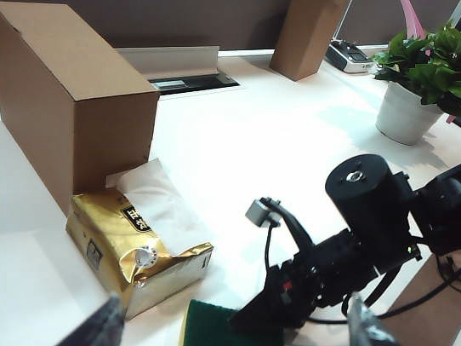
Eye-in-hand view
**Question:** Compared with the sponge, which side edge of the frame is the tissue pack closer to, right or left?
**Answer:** left

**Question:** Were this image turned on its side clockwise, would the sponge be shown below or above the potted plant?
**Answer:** above

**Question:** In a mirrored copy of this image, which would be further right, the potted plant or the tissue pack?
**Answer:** the tissue pack

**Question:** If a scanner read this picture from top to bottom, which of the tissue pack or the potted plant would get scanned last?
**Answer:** the tissue pack

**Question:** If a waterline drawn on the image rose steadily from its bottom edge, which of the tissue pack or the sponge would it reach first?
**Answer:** the sponge

